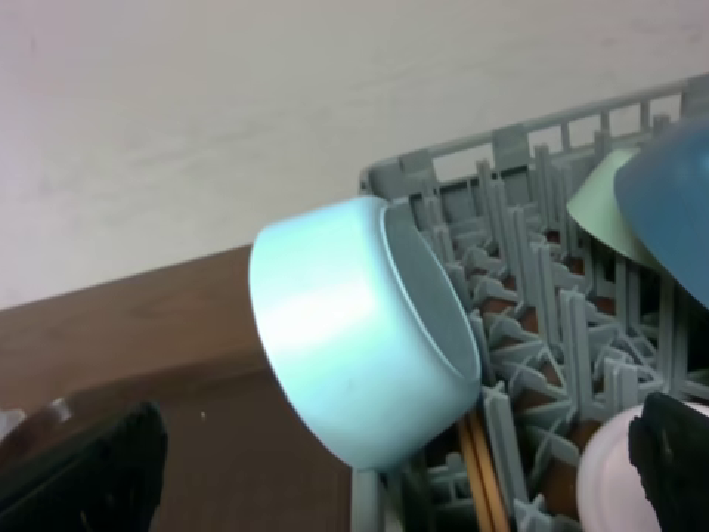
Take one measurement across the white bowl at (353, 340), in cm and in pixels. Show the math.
Physical span ≈ 10.1 cm
Edge pixels: (308, 213), (419, 448)
Span in pixels = √((419 − 308)² + (448 − 213)²) = 260 px
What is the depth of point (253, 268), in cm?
17.4
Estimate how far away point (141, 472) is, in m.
0.086
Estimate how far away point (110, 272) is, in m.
0.647
